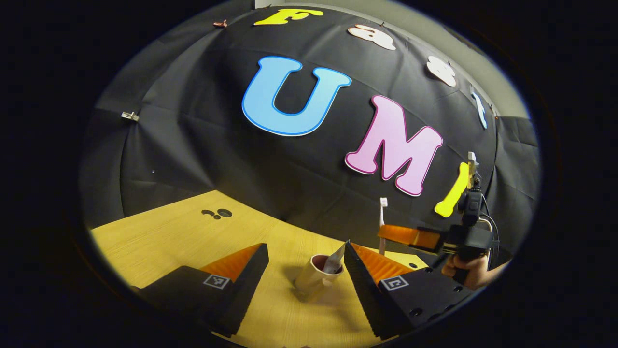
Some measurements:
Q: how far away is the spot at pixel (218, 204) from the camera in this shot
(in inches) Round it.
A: 19 in.
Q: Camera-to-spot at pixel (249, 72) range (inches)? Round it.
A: 16 in.
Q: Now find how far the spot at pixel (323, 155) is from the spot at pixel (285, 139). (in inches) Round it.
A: 5 in.
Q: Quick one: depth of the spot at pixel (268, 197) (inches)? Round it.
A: 22 in.
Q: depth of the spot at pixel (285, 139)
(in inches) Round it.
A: 19 in.
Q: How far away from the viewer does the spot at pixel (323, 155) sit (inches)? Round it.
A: 20 in.
